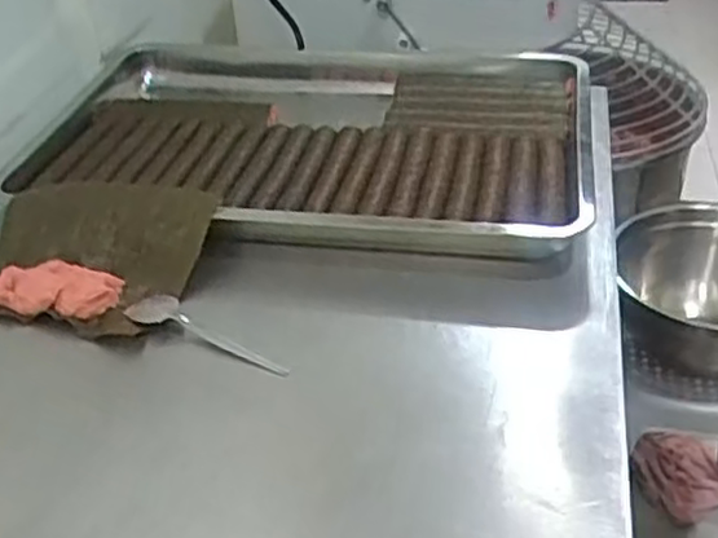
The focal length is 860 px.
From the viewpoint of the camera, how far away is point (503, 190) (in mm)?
845

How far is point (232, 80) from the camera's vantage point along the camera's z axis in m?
1.10

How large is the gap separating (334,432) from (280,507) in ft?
0.24

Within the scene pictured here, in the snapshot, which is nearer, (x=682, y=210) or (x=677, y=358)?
(x=677, y=358)

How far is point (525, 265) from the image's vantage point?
30.38 inches

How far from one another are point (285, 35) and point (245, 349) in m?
0.53

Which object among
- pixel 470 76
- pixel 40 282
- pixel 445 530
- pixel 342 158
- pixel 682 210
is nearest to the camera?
pixel 445 530

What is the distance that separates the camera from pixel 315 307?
2.473 ft

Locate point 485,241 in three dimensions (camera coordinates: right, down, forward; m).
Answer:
(0.111, -0.024, 0.761)

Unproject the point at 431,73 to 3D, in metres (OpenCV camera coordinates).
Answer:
(0.088, -0.239, 1.055)

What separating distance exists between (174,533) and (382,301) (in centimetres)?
26.8

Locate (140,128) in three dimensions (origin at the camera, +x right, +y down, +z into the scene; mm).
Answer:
(-251, -161, 989)

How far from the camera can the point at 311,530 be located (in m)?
0.57

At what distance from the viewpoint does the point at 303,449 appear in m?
0.62

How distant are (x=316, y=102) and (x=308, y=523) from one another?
25.46 inches

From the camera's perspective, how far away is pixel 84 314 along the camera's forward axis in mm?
737

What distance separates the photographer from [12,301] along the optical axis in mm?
748

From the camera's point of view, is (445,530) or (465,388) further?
(465,388)

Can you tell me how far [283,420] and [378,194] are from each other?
0.938ft

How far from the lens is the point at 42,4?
99.1 cm

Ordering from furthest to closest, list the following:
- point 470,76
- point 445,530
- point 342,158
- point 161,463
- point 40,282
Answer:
1. point 470,76
2. point 342,158
3. point 40,282
4. point 161,463
5. point 445,530

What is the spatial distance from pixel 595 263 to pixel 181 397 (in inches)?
15.05

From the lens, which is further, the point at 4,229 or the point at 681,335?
the point at 681,335
